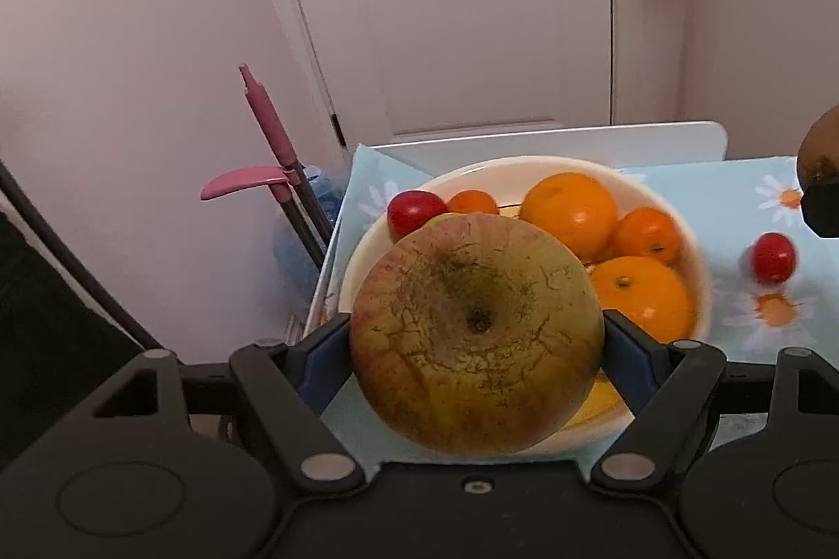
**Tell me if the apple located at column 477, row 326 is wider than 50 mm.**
yes

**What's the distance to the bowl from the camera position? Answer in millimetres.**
approx. 345 mm

